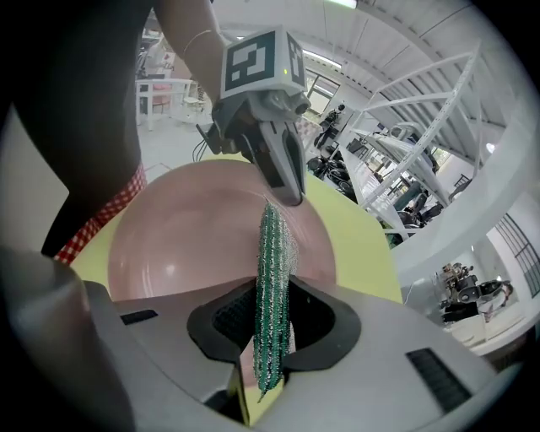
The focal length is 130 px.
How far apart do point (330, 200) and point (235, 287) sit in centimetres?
38.0

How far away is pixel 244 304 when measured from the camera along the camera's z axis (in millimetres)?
71

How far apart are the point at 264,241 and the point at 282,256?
0.018m

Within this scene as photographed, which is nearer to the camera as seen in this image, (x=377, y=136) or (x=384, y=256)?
(x=384, y=256)

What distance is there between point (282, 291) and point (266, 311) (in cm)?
1.7

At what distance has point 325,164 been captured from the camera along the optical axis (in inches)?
69.61

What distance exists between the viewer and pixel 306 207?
0.512ft

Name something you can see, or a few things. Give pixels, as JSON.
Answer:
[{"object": "green mesh scrubber", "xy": [271, 294]}]

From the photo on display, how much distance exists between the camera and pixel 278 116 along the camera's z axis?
11.5cm

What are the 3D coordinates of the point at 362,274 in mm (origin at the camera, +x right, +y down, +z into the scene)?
(190, 131, 234)

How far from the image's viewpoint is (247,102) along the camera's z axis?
0.315ft

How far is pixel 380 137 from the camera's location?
29.95 inches

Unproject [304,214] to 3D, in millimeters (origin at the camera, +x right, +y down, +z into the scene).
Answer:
(35, 0, 158)

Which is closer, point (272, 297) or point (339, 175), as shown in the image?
point (272, 297)

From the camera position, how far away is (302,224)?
0.523ft

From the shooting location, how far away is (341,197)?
43.3 centimetres

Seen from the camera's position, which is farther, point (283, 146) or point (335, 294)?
point (283, 146)
